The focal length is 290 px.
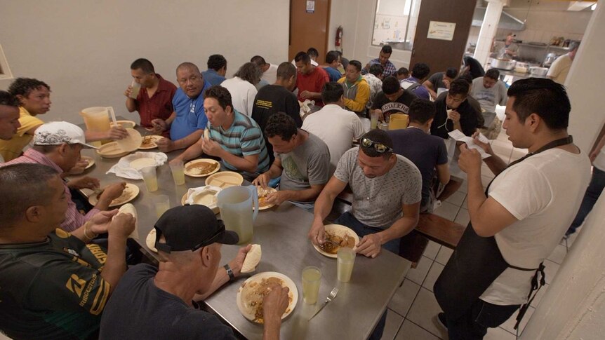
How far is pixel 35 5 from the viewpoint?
340cm

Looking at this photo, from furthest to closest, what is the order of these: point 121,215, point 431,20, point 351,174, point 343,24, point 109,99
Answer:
point 343,24
point 431,20
point 109,99
point 351,174
point 121,215

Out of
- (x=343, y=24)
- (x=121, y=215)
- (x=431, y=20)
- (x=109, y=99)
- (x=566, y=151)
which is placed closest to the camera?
(x=566, y=151)

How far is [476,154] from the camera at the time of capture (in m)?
1.61

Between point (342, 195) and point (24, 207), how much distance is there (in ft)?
6.89

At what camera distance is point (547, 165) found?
130 centimetres

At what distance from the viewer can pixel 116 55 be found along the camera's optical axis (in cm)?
414

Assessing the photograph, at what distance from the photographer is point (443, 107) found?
11.5 ft

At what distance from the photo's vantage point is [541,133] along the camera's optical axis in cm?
141

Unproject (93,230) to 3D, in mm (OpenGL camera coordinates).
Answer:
(-1224, -358, -1712)

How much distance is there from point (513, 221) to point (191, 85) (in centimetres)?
298

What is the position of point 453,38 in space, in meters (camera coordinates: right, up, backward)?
(3.35, 2.91, -6.47)

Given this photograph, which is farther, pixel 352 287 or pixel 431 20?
pixel 431 20

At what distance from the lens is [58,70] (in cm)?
373

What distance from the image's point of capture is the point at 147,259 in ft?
7.68

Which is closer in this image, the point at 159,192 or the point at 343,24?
the point at 159,192

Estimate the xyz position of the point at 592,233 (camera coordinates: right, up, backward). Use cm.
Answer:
(110, -24, -111)

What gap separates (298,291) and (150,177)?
4.56ft

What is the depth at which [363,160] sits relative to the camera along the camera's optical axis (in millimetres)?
1816

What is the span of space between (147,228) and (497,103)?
5.50m

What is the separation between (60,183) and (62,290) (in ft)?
1.60

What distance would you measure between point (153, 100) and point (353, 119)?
7.67 feet

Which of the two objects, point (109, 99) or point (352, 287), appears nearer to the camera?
point (352, 287)
